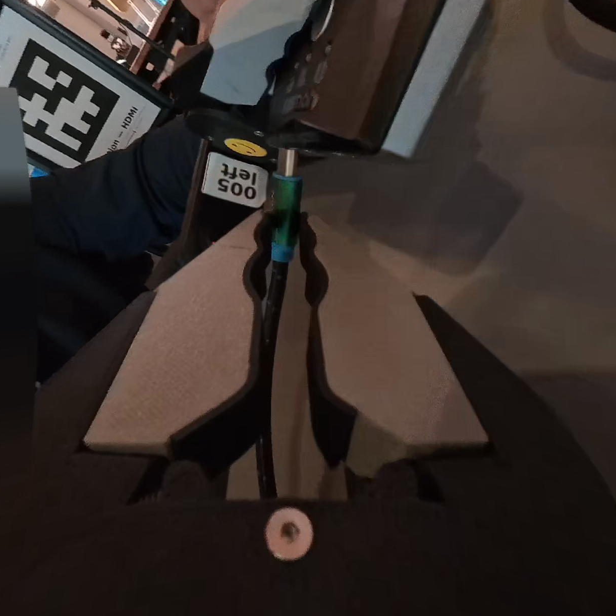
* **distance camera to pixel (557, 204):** 142 mm
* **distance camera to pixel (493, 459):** 68 mm
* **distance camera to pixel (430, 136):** 202 mm
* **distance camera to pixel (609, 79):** 141 mm
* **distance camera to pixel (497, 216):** 159 mm
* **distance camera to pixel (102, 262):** 481 mm
